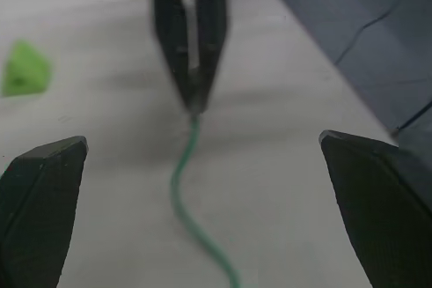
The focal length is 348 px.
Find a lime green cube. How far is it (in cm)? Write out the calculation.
Position in the image: (26, 69)
Edge pixels: (26, 40), (26, 95)
Apparent size = 95 − 40 = 55 px
Actual size ≈ 4.0 cm
Distance = focal length × actual size ÷ apparent size = 348 × 4.0 ÷ 55 = 25.3 cm
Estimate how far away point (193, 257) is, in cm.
14.9
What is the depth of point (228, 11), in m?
0.15
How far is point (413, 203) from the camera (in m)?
0.06
